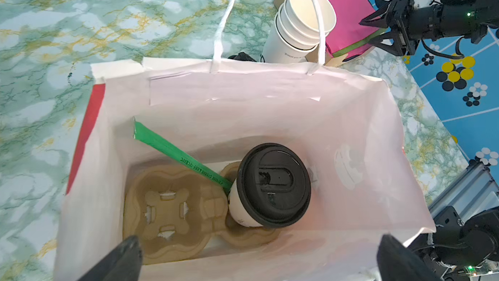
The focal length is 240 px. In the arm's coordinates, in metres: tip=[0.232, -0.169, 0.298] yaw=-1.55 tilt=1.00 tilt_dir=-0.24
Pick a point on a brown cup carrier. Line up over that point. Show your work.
Brown cup carrier: pixel (177, 206)
Where the gripper would land: (181, 247)
Offset right in the picture ≈ -0.008 m
Offset up in the picture ≈ 0.047 m
Picture right, in the arm's axes = (cos(yaw), sin(yaw)) = (cos(-1.55), sin(-1.55)) = (0.021, -1.000)
Picture up, in the arm's axes = (-sin(yaw), cos(yaw)) = (1.000, 0.021)
Move = offset right × picture right + offset up × picture up = -0.008 × (0.021, -1.000) + 0.047 × (1.000, 0.021) = (0.047, 0.009) m
Goal = tip + move = (0.232, -0.169) + (0.047, 0.009) = (0.279, -0.160) m
Length of the move = √(0.047² + 0.009²) = 0.048 m
Lined up already (within 0.02 m)? 0.048 ≥ 0.02, so no
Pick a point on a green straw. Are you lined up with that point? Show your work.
Green straw: pixel (143, 134)
Where the gripper would land: (181, 247)
Offset right in the picture ≈ -0.055 m
Offset up in the picture ≈ 0.073 m
Picture right, in the arm's axes = (cos(yaw), sin(yaw)) = (cos(-1.55), sin(-1.55)) = (0.021, -1.000)
Picture up, in the arm's axes = (-sin(yaw), cos(yaw)) = (1.000, 0.021)
Move = offset right × picture right + offset up × picture up = -0.055 × (0.021, -1.000) + 0.073 × (1.000, 0.021) = (0.072, 0.057) m
Goal = tip + move = (0.232, -0.169) + (0.072, 0.057) = (0.304, -0.112) m
Length of the move = √(0.072² + 0.057²) = 0.092 m
Lined up (within 0.02 m)? 0.092 ≥ 0.02, so no
